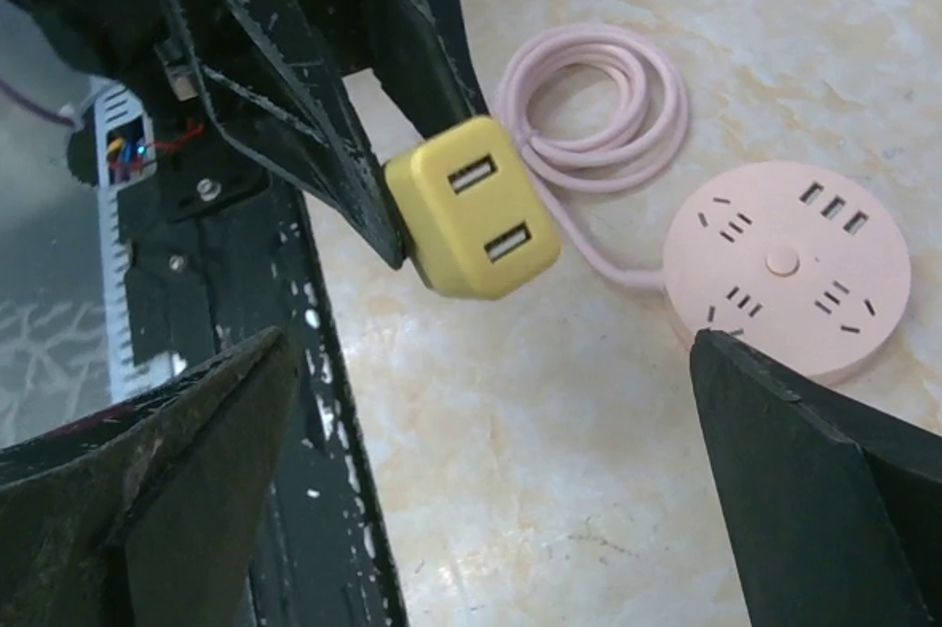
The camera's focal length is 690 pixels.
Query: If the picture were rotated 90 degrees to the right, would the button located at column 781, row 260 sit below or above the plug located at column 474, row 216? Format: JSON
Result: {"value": "below"}
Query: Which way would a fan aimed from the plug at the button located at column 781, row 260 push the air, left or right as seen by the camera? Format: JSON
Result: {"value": "right"}
